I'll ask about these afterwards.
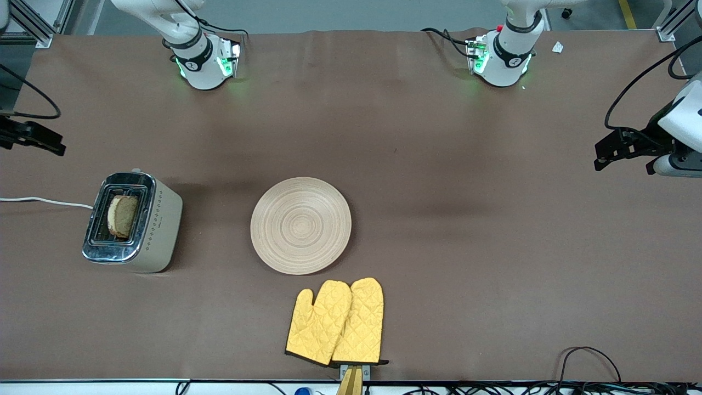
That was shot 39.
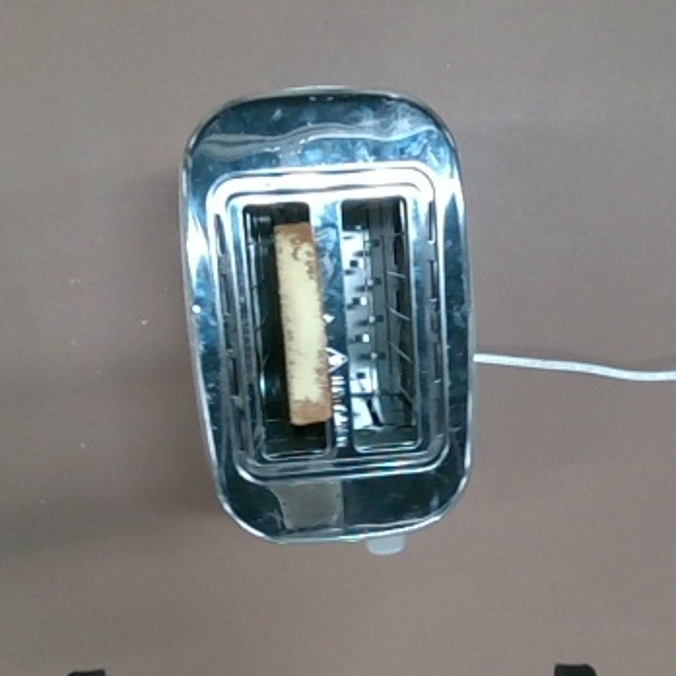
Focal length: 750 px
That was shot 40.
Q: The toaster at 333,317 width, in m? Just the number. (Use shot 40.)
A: 0.153
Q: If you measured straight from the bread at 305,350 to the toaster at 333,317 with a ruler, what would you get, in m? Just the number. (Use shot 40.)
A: 0.023
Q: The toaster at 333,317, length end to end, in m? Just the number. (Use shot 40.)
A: 0.243
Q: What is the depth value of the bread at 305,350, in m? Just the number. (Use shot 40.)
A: 0.413
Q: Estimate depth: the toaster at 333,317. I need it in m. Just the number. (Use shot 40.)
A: 0.413
